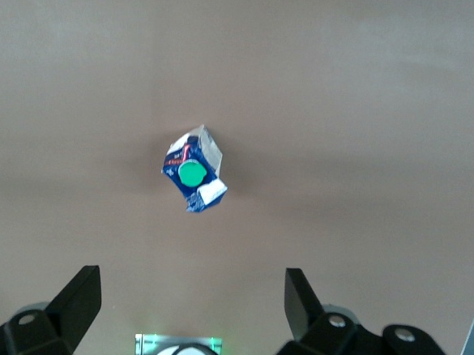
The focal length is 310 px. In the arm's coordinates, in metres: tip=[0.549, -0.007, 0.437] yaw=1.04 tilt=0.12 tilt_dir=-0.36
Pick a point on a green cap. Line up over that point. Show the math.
Green cap: pixel (192, 172)
Where the gripper would land: (202, 165)
Error right in the image ≈ -0.012 m
Error up in the image ≈ -0.008 m
Image right, in the arm's axes = (cos(yaw), sin(yaw)) = (cos(1.04), sin(1.04)) = (0.506, 0.862)
Image up, in the arm's axes = (-sin(yaw), cos(yaw)) = (-0.862, 0.506)
Move = error right * image right + error up * image up = -0.012 * (0.506, 0.862) + (-0.008) * (-0.862, 0.506) = (0.001, -0.014) m
New position = tip + move = (0.549, -0.007) + (0.001, -0.014) = (0.550, -0.021) m
Length of the move = sqrt(0.001^2 + (-0.014)^2) = 0.014 m
Lined up before moving (within 0.02 m)? 0.014 < 0.02, so yes
